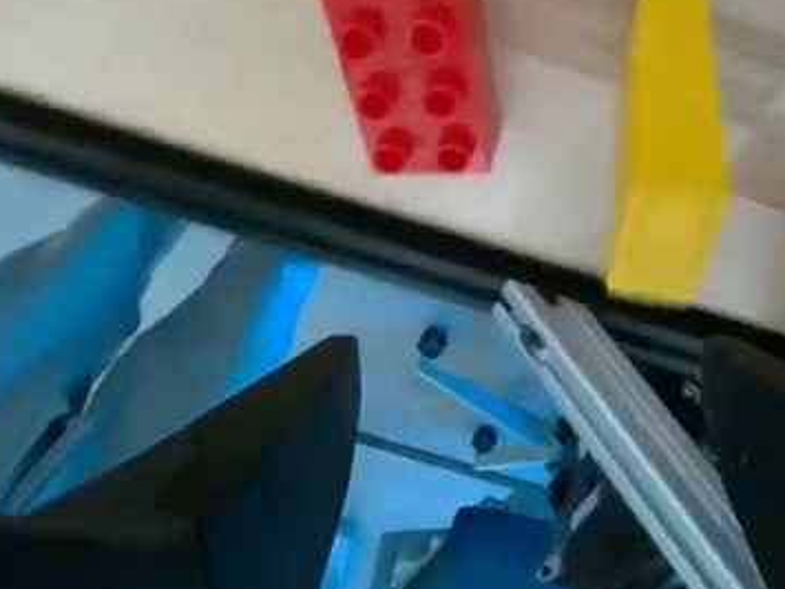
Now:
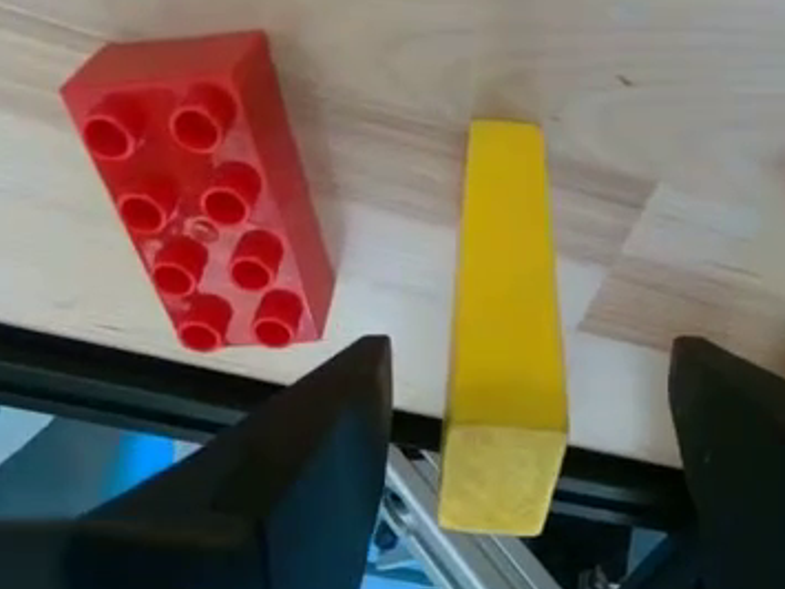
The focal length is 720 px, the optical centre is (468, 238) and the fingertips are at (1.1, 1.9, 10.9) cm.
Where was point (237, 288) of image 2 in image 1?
[427, 116]
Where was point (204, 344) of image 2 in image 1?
[392, 167]
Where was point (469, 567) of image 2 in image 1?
[592, 384]
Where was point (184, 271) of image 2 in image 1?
[384, 98]
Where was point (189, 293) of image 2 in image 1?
[385, 119]
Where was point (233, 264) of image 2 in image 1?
[426, 93]
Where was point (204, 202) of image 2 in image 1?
[410, 34]
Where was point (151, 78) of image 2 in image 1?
out of view
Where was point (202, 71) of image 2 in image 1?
out of view
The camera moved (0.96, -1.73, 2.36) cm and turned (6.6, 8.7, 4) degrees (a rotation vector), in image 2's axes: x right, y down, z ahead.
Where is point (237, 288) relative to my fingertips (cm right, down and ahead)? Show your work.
Same point in image 1: (427, 116)
Lens distortion: small
With the camera's turn undone = (427, 116) rotated by (-6.6, -8.7, -4) degrees = (311, 205)
Disparity in y = 205 - 288 = -83 px
Pixels from centre = 205 - 238 = -33 px
Depth = (focal length · move down - pixels from centre · move ahead) / disparity = (720 · (-1.73) - (-33) · 2.36) / (-83) = (-1245.6 - (-77.88)) / (-83) = -1167.72 / (-83) = 14.1 cm
Right of the camera = (x - centre x) · depth / focal length = (237 - 468) · 14.1 / 720 = -4.5 cm
Down from the camera = (y - centre y) · depth / focal length = (288 - 238) · 14.1 / 720 = 1.0 cm
From the fingertips = (right, down, depth) - fingertips = (-4.5, 1.0, 14.1) - (1.1, 1.9, 10.9) = (-5.6, -0.9, 3.2) cm
Between the fingers? no
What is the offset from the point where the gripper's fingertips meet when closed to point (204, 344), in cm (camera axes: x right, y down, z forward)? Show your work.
Same point in image 1: (392, 167)
Lens distortion: small
With the camera's turn undone = (392, 167) rotated by (-6.6, -8.7, -4) degrees = (277, 259)
Disparity in y = 259 - 344 = -85 px
Pixels from centre = 259 - 238 = 21 px
Depth = (focal length · move down - pixels from centre · move ahead) / disparity = (720 · (-1.73) - 21 · 2.36) / (-85) = (-1245.6 - 49.56) / (-85) = -1295.16 / (-85) = 15.2 cm
Right of the camera = (x - centre x) · depth / focal length = (204 - 468) · 15.2 / 720 = -5.6 cm
Down from the camera = (y - centre y) · depth / focal length = (344 - 238) · 15.2 / 720 = 2.2 cm
From the fingertips = (right, down, depth) - fingertips = (-5.6, 2.2, 15.2) - (1.1, 1.9, 10.9) = (-6.7, 0.3, 4.3) cm
Between the fingers? no
